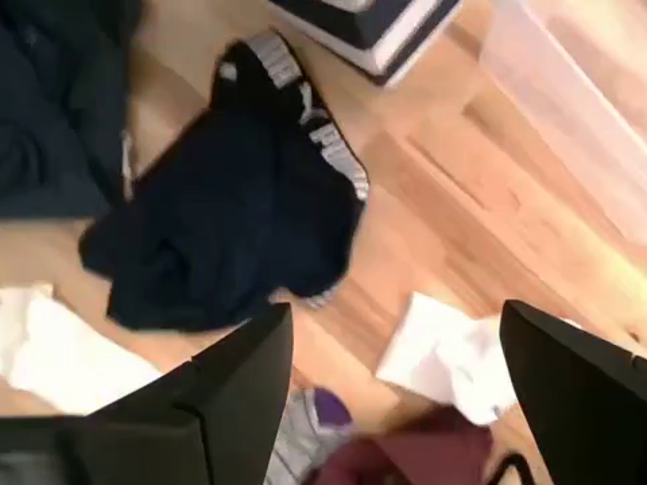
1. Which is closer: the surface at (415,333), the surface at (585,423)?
surface at (585,423)
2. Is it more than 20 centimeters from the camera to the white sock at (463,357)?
Yes
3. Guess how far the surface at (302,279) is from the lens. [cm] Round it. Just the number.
35
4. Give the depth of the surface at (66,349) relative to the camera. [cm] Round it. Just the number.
43
